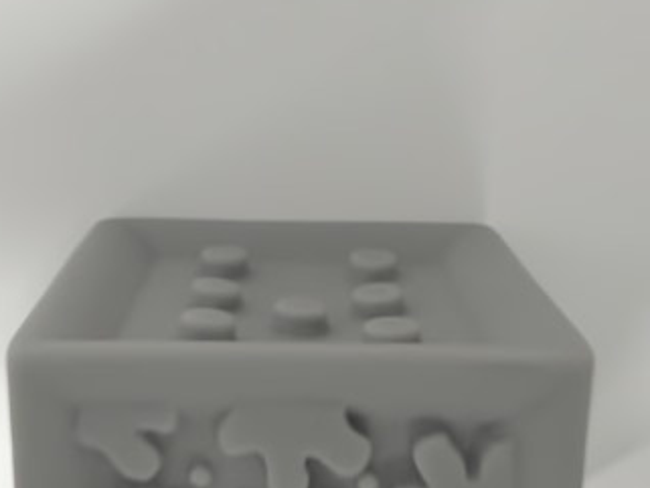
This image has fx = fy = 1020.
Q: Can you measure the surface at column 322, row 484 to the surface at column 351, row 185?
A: 5.5cm
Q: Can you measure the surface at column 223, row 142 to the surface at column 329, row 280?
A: 2.6cm
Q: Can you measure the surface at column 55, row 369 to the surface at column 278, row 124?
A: 5.9cm
